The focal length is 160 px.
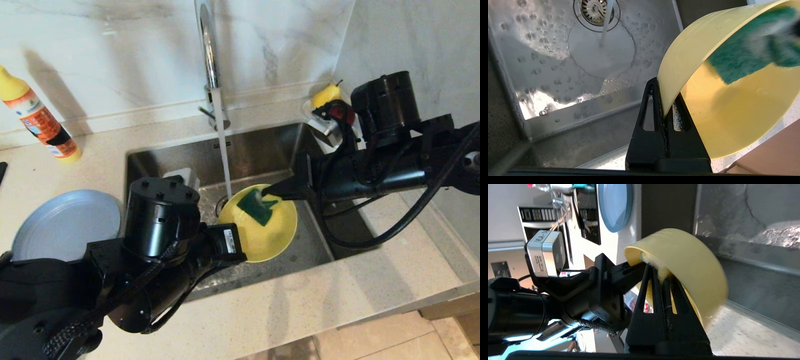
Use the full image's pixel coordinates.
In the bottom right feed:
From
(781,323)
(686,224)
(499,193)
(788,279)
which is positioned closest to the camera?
(781,323)

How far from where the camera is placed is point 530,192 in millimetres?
1334

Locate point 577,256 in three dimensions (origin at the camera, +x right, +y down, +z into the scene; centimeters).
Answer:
(-49.4, -12.3, 115.0)

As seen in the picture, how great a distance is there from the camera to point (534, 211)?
1066 millimetres

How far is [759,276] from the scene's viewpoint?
0.324 m

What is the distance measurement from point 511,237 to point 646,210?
1.554 m

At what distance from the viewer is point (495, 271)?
105.62 inches

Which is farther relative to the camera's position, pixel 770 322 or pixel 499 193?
pixel 499 193

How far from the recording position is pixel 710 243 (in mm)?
475

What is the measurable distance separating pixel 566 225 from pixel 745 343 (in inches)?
48.78

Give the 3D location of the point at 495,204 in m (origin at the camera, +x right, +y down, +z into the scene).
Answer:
(-1.199, -0.550, 1.258)

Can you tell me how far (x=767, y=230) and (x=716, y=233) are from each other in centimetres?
12.4

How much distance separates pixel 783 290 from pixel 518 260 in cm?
360.7

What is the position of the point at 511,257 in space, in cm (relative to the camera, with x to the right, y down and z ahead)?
(-236.7, -27.2, 276.7)

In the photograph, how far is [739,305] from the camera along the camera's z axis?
234 mm

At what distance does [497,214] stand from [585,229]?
1057 mm

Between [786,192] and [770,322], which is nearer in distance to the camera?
[770,322]

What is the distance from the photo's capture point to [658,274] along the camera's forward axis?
0.407 feet

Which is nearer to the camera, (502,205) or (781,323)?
(781,323)

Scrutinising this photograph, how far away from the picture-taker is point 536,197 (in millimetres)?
1369

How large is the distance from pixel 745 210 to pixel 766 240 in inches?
3.43

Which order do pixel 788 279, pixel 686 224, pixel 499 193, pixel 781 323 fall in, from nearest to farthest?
pixel 781 323
pixel 788 279
pixel 686 224
pixel 499 193

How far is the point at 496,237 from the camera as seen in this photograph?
1.341m
